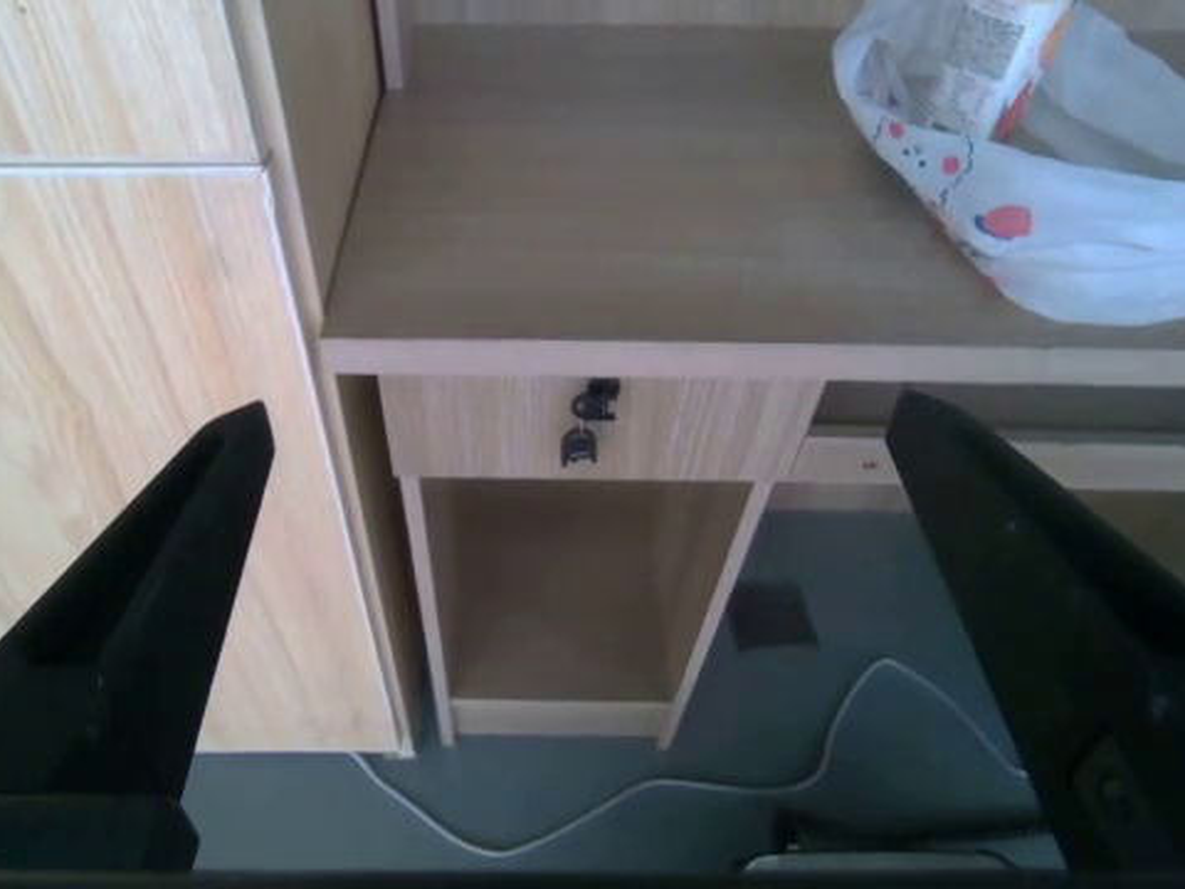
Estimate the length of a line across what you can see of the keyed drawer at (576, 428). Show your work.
Real size ≈ 28.8 cm
Edge pixels: (388, 426), (803, 431)
Size in pixels = √((803 - 388)² + (431 - 426)²) = 415 px
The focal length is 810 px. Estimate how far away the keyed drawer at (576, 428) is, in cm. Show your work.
Depth = focal length · real size / size in pixels = 810 · 28.8 / 415 = 56.2 cm
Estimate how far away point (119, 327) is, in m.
0.472
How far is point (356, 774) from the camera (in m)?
0.997
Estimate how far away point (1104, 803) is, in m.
0.082
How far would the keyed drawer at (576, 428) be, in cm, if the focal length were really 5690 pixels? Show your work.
Depth = focal length · real size / size in pixels = 5690 · 28.8 / 415 = 394.9 cm
